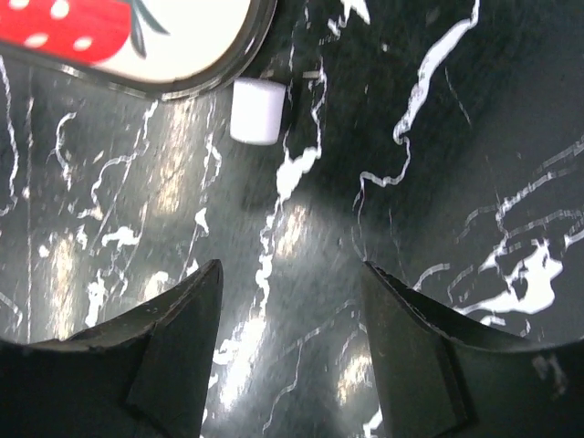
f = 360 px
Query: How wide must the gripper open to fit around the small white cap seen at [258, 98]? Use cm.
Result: Approximately 2.0 cm
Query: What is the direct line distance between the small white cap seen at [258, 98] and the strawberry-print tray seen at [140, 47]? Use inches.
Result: Approximately 2.1 in
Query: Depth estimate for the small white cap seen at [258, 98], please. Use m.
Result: Approximately 0.133 m
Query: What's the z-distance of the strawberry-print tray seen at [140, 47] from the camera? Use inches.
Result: Approximately 5.5 in
